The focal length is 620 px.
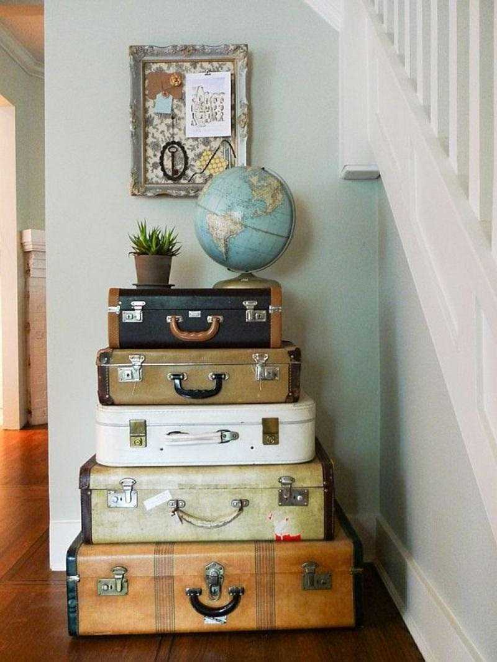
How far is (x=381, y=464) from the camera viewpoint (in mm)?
2211

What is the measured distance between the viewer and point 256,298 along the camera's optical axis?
181 centimetres

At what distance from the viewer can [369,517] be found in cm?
223

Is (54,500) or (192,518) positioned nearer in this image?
(192,518)

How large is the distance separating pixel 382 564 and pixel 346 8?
1887 mm

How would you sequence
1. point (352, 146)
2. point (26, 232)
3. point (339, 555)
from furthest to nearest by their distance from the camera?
point (26, 232) → point (352, 146) → point (339, 555)

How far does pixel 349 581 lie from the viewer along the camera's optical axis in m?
1.66

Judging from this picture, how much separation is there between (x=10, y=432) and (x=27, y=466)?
4.20 ft

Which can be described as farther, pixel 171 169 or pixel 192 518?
pixel 171 169

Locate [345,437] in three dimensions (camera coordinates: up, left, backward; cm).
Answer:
(-39, -36, -225)

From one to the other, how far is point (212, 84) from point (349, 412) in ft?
4.18

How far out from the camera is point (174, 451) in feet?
5.65

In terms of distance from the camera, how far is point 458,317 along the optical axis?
1152 mm

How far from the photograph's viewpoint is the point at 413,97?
142 cm

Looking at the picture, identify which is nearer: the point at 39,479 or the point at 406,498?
the point at 406,498

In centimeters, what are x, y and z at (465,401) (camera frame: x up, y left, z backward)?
(-13, -39, -111)

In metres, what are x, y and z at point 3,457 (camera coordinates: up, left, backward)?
(-0.78, 1.52, -3.82)

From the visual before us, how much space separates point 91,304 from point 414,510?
1286 mm

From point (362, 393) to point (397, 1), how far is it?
127 centimetres

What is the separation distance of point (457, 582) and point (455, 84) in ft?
3.52

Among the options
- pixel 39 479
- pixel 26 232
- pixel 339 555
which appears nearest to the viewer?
pixel 339 555

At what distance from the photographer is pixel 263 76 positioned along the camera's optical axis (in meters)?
2.21

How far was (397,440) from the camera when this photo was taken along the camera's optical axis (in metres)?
1.98
